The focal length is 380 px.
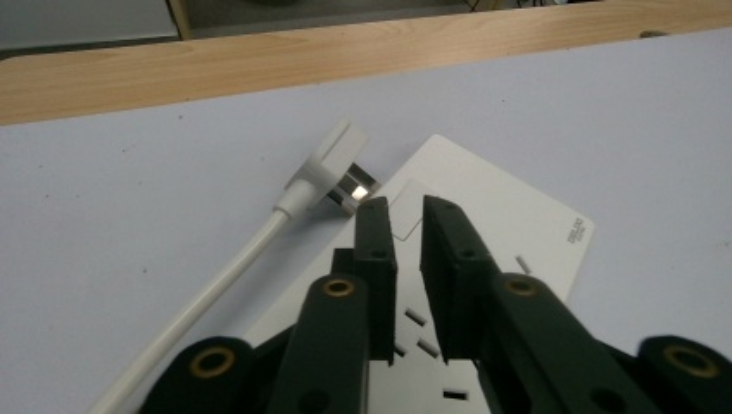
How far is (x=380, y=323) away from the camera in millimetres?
81

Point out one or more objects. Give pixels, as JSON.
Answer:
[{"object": "white cord", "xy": [214, 287]}]

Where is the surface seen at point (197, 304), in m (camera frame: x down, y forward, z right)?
(0.033, 0.128, -0.058)

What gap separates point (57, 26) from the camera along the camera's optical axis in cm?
106.6

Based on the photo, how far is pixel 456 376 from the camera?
0.395 feet

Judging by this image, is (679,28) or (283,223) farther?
(679,28)

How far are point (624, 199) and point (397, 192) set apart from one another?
0.137 m

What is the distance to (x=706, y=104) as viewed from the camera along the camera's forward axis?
0.268 meters

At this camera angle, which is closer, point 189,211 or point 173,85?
point 189,211

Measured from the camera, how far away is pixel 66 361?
13.3cm

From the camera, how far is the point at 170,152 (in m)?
0.192

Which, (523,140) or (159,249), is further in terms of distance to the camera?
(523,140)

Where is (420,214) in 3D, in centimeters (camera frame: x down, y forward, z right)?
(0.3, 15.5, 2.2)

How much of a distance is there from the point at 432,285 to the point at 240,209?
11.6 centimetres

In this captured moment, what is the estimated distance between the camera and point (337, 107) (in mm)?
225

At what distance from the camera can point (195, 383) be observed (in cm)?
5.5

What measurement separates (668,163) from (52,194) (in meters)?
0.335

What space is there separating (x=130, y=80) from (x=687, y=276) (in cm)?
34.6
